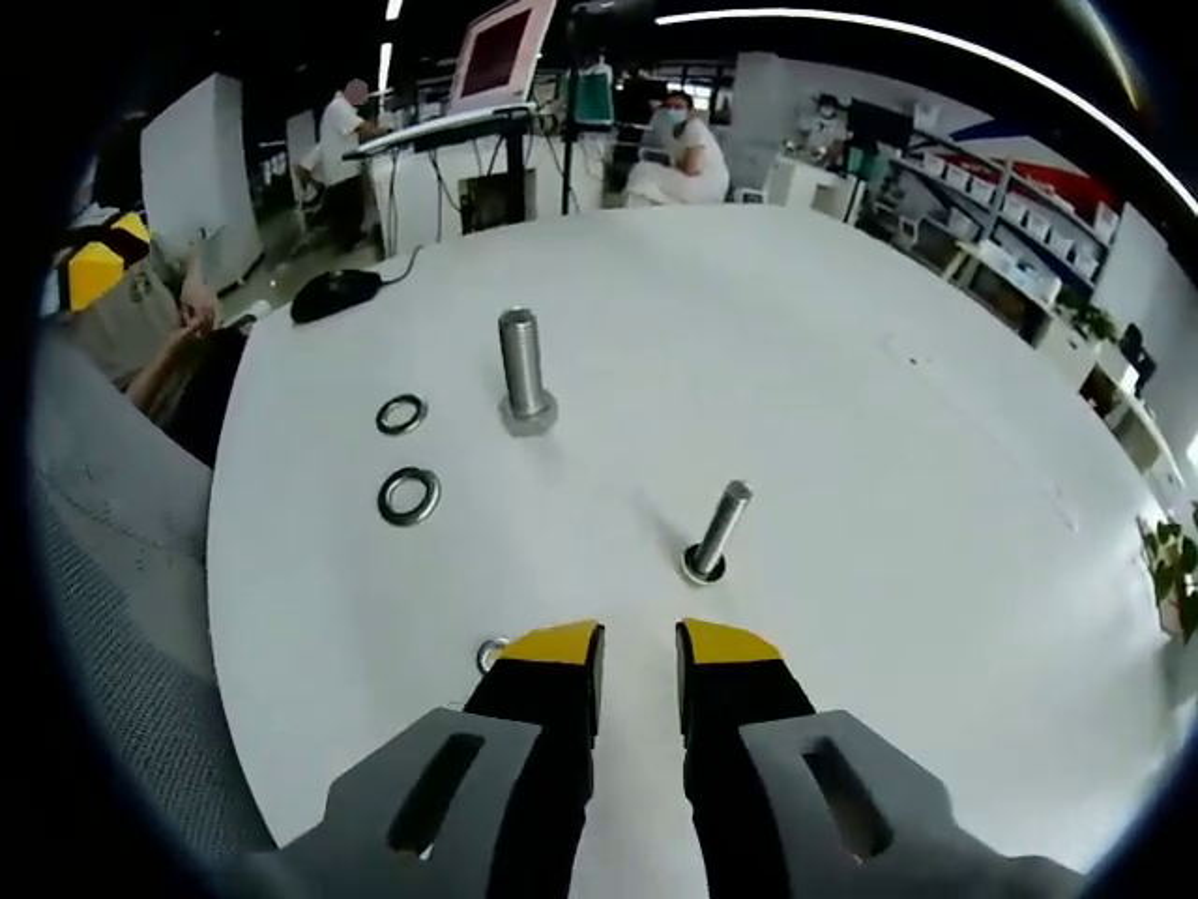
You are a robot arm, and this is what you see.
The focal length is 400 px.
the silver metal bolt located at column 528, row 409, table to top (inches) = 2.6
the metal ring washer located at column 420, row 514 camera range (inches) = 6.8
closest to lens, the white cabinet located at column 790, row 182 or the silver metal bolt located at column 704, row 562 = silver metal bolt
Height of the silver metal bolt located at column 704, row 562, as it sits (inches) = 2.4
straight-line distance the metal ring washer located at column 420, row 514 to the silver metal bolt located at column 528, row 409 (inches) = 3.1
